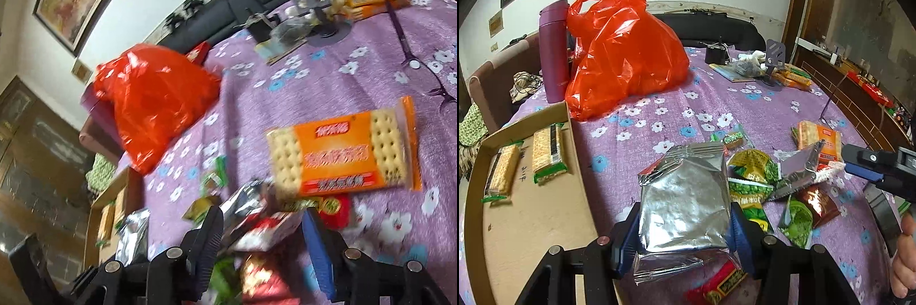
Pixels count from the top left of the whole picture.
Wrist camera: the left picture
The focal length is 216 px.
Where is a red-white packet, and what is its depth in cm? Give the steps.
Position in the image: (267, 228)
Endpoints: (260, 220), (277, 244)
Apparent size = sqrt((277 - 260)**2 + (244 - 220)**2) = 29 px
Physical size ~ 2.0 cm
Depth = focal length * physical size / apparent size = 216 * 2.0 / 29 = 14.9 cm
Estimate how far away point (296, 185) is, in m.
0.168
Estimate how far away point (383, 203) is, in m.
0.144
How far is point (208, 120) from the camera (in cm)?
35.6
